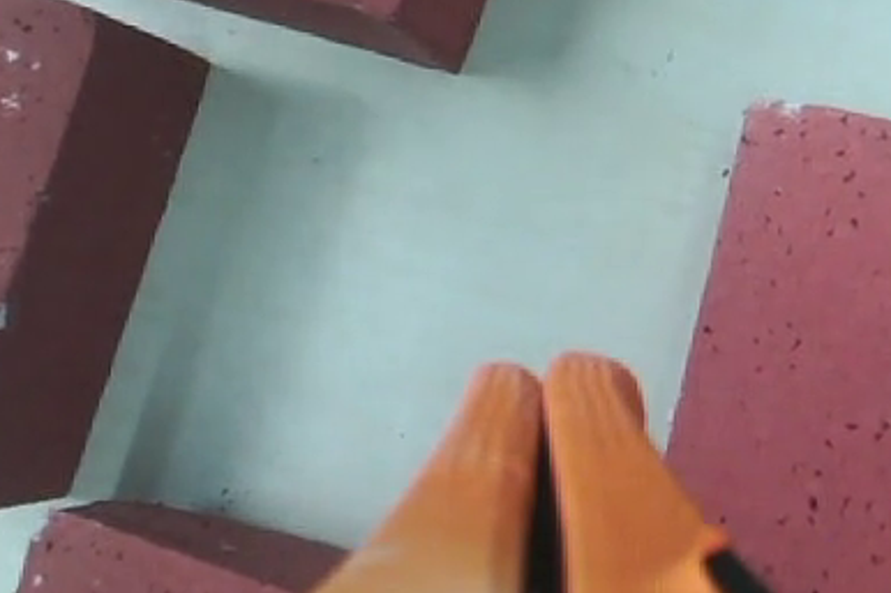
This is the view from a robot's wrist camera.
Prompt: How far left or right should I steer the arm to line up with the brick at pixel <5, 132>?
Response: I need to move sideways to line up with the brick at pixel <5, 132>, and the move is 5.0 in left.

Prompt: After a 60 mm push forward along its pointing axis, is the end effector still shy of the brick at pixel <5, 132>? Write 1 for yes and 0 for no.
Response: 1

